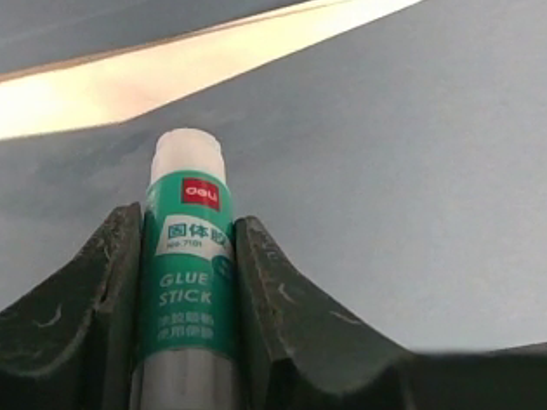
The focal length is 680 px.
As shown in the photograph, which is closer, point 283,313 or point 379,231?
point 283,313

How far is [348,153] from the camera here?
0.546 ft

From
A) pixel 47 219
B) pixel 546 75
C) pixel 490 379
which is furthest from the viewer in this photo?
pixel 47 219

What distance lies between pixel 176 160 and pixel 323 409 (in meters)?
0.106

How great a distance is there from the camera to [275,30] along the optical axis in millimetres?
157

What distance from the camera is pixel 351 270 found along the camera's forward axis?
178mm

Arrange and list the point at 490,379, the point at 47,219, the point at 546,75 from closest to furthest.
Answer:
1. the point at 490,379
2. the point at 546,75
3. the point at 47,219

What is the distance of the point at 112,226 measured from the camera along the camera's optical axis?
0.414 feet

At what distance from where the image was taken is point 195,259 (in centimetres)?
12.3

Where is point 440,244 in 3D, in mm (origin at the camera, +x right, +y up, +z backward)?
(41, -9, -174)

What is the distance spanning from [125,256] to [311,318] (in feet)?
0.119

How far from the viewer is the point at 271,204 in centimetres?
17.3

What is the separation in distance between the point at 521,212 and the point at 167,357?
10.1 centimetres

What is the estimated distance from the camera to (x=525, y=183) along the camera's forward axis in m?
0.167

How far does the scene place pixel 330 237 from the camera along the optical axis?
17.5 cm

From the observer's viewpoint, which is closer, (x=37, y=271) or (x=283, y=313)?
(x=283, y=313)

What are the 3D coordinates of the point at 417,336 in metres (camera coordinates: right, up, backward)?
(0.037, -0.033, -0.184)

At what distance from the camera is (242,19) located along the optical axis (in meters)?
0.158

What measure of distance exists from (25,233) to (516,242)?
12.7cm

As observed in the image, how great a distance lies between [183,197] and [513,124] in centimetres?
7.9

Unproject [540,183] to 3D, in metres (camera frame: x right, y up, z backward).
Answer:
(0.063, 0.006, -0.166)

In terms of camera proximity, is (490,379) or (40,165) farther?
(40,165)

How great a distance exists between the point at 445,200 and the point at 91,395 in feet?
0.396
